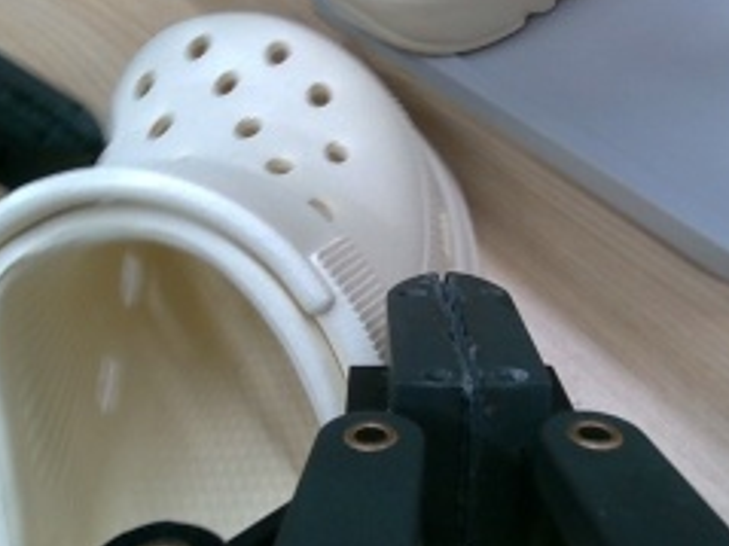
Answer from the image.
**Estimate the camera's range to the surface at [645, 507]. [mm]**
59mm

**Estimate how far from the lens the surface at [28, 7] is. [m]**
0.363m

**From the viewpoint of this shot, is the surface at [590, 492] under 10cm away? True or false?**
True

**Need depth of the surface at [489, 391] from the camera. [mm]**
78mm

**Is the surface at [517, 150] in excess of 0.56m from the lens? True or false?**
False

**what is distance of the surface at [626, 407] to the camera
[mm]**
173mm

